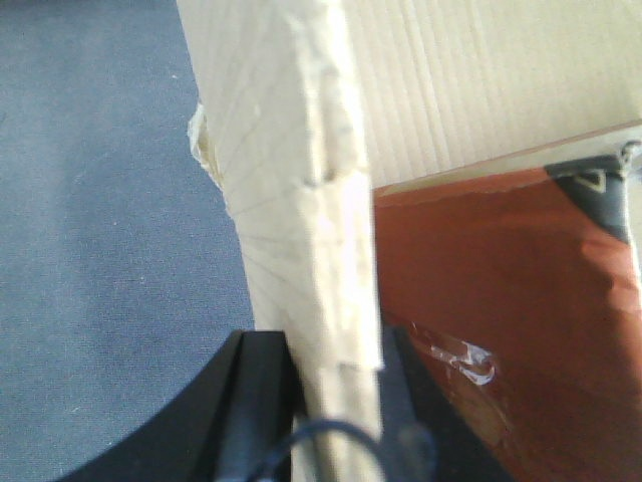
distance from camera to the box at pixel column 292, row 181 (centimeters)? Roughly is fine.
9 centimeters, roughly.
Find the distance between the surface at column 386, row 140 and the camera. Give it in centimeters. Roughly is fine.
The depth is 26 centimeters.
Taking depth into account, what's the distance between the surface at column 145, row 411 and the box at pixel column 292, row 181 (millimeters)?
Roughly 428 millimeters in a straight line.
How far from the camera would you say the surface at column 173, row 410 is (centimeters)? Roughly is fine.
I'd say 8 centimeters.
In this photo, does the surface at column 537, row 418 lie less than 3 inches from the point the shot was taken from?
no
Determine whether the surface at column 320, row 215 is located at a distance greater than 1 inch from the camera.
yes
